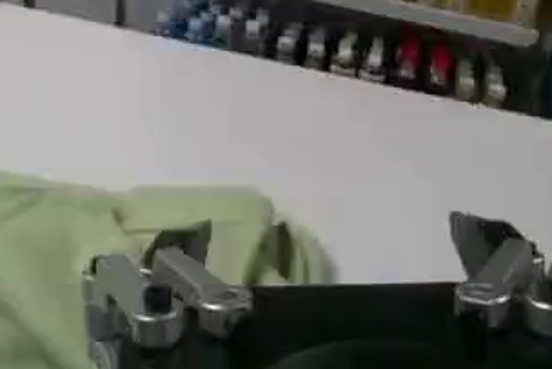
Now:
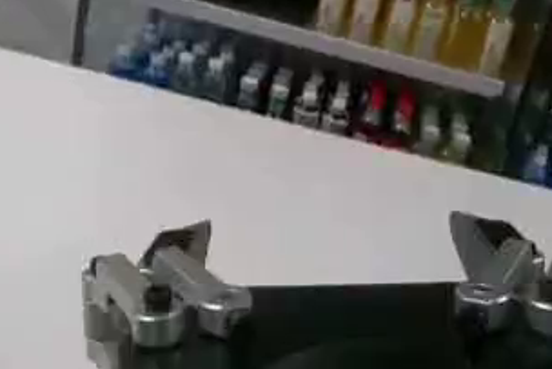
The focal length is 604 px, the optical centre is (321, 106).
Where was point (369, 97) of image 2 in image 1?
[404, 52]
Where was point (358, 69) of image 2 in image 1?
[393, 25]
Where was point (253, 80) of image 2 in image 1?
[289, 40]
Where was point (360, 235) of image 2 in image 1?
[406, 171]
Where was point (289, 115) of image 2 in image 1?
[326, 73]
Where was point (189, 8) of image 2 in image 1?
out of view
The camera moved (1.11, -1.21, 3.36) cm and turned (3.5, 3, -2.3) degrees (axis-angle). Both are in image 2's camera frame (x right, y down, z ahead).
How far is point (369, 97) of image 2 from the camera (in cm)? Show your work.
In image 1: (404, 52)
Lens distortion: small
Corrected for the turn = (404, 52) rotated by (-3.5, -3, 2.3) degrees = (373, 92)
Shift in y = 92 - 97 = -5 px, too small to triangulate
Depth ≈ 141.1 cm
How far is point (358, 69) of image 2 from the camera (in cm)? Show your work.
In image 1: (393, 25)
Lens distortion: small
Corrected for the turn = (393, 25) rotated by (-3.5, -3, 2.3) degrees = (363, 65)
Shift in x = 363 - 358 = 5 px, too small to triangulate
Depth ≈ 153.7 cm
